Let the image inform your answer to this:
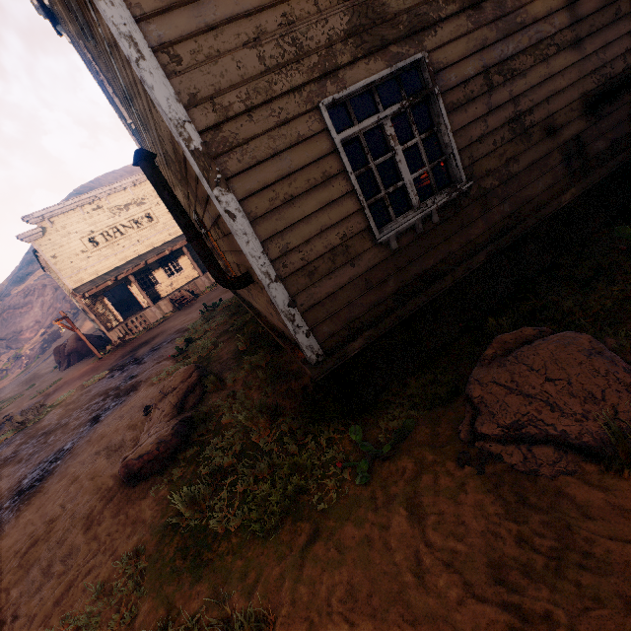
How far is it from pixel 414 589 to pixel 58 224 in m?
25.2

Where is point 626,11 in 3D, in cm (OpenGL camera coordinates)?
(424, 415, -430)

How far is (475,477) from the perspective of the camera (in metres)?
2.71

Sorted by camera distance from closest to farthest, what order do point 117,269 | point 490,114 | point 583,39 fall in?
1. point 490,114
2. point 583,39
3. point 117,269

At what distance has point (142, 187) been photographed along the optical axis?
22.4m

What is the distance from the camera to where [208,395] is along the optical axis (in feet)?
22.0

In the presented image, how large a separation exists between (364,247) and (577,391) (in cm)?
234

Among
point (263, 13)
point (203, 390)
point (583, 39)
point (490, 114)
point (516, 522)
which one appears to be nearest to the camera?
point (516, 522)

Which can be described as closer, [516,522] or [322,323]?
[516,522]

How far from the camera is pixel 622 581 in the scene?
185 centimetres

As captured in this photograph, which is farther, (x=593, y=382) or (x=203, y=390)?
(x=203, y=390)

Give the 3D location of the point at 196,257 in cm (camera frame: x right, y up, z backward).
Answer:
(-930, 452, -2470)

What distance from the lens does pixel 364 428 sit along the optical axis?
3830 mm

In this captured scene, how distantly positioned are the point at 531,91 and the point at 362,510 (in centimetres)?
531

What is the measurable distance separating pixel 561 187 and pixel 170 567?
691 cm

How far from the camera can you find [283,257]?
327cm

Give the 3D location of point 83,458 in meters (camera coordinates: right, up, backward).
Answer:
(-5.26, -3.25, -7.15)

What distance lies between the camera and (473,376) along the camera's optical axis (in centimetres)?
354

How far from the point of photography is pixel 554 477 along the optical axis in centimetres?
245

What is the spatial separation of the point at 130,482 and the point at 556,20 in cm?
887

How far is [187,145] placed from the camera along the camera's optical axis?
275 centimetres

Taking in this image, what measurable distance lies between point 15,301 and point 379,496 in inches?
2544

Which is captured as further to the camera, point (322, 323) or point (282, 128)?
point (322, 323)
